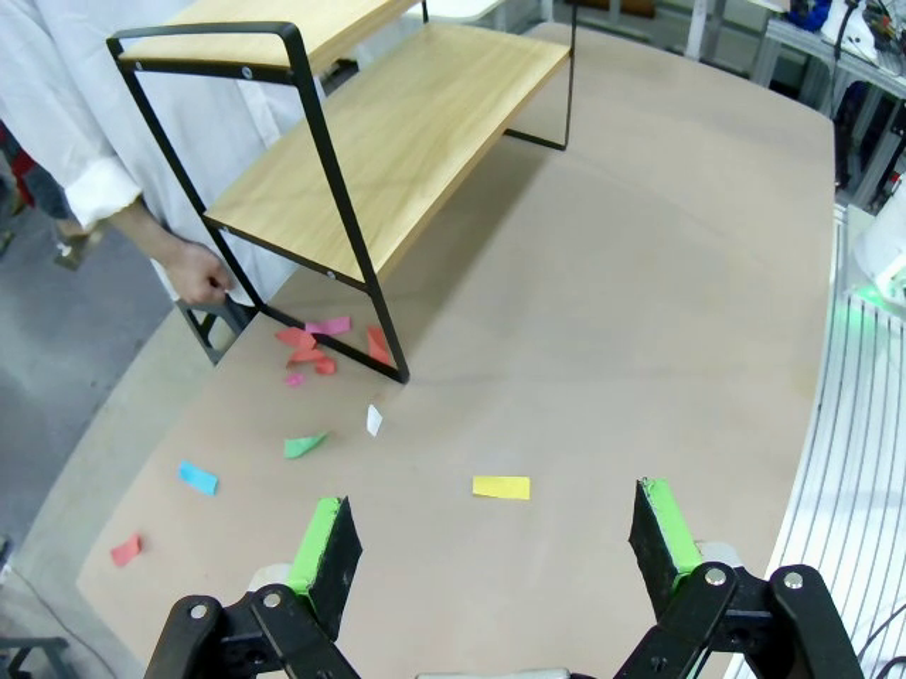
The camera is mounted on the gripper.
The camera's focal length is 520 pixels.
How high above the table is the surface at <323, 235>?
162 millimeters.

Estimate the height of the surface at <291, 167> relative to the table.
162 millimeters.

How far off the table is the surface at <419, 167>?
162 millimeters.

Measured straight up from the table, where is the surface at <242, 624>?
347 millimeters.

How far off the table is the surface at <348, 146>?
162 millimeters.

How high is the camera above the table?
450 millimeters.

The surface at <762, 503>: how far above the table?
0 millimeters.

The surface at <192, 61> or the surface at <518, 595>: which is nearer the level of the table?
The surface at <518, 595>.

